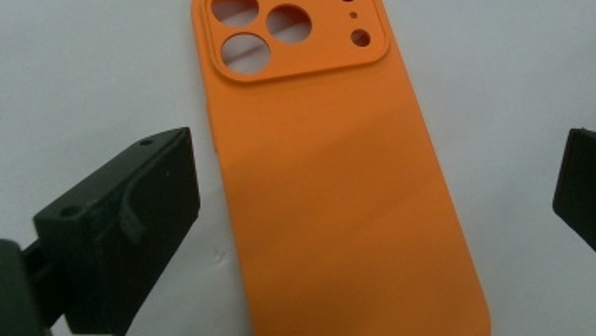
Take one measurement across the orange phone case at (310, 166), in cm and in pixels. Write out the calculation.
Physical size ≈ 7.3 cm
Endpoints: (224, 184), (430, 141)
Apparent size = √((430 - 224)² + (184 - 141)²) = 210 px
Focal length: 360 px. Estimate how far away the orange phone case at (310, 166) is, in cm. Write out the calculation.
Distance from the camera = focal length × physical size / apparent size = 360 × 7.3 / 210 = 12.5 cm
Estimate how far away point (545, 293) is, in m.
0.135
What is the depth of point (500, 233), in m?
0.139
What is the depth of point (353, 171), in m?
0.124
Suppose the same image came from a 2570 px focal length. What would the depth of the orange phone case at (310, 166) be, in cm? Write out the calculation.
Distance from the camera = focal length × physical size / apparent size = 2570 × 7.3 / 210 = 89.3 cm
